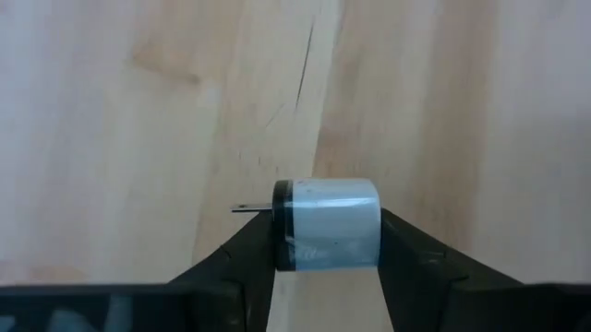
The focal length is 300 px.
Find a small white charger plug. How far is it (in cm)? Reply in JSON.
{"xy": [328, 226], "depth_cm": 9.0}
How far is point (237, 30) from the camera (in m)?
0.131
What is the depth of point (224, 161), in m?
0.130
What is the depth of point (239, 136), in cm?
13.0
